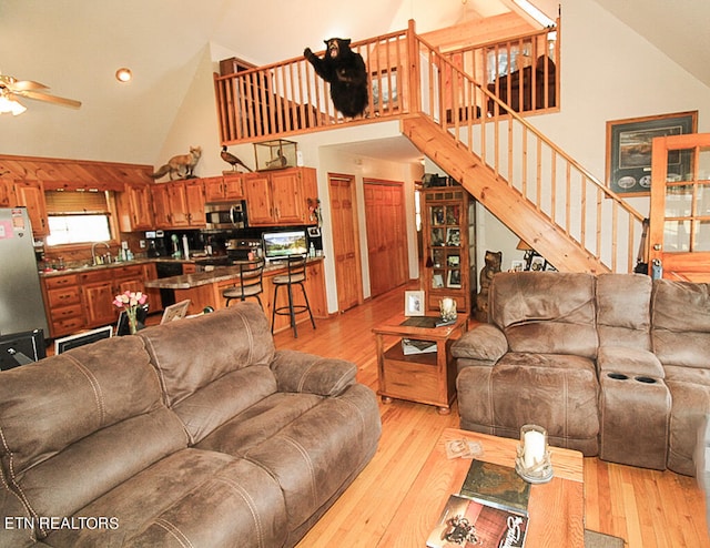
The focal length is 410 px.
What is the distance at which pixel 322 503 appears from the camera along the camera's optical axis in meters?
1.90

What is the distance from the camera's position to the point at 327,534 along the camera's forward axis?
1.98 meters

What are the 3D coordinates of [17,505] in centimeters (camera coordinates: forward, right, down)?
(140, -116, 80)

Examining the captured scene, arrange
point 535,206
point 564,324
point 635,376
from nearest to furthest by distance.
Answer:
point 635,376 → point 564,324 → point 535,206

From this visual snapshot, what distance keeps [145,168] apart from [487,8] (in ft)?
22.1

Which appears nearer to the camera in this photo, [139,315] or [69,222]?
[139,315]

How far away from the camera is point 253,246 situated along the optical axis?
6.23m

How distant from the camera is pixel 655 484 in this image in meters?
2.16

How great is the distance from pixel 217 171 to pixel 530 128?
185 inches

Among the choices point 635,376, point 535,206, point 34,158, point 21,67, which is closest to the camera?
point 635,376

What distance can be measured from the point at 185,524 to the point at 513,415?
6.12ft

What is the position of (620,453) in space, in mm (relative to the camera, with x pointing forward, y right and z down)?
(2248, 1475, 994)

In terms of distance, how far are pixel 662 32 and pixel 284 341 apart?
4993 mm

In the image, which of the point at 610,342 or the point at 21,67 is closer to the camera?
the point at 610,342

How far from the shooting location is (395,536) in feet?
4.48

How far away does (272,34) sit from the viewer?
6.28m

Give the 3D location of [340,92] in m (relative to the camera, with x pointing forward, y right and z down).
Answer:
(4.99, -0.18, -2.24)

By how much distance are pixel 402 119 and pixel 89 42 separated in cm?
387

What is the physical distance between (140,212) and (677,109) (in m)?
7.63

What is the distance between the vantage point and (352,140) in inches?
209

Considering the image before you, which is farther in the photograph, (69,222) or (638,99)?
(69,222)

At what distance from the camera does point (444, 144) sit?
4.39 meters

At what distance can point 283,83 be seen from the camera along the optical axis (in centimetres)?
552
